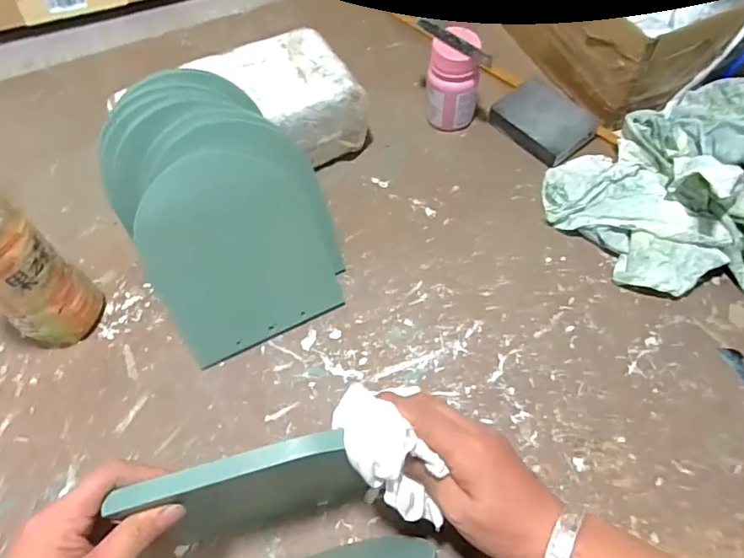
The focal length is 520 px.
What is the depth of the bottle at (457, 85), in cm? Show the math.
Edges: (457, 26), (448, 131)
Physical size ~ 11.9 cm
Size in pixels = sqrt((457 - 448)**2 + (131 - 26)**2) = 105 px
Depth = focal length * physical size / size in pixels = 520 * 11.9 / 105 = 58.9 cm
